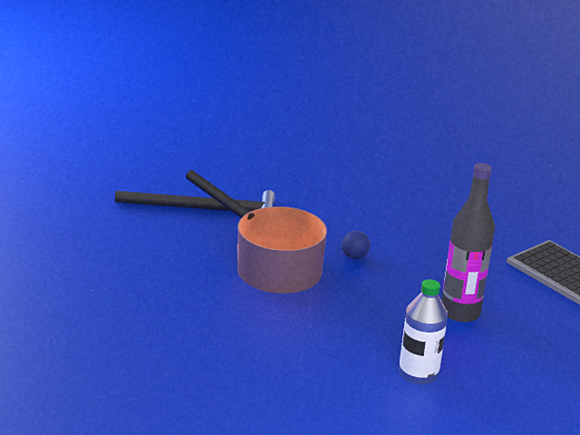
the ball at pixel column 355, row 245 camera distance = 2.32 metres
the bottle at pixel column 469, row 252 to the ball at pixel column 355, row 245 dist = 0.28 metres
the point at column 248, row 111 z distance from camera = 2.95 metres
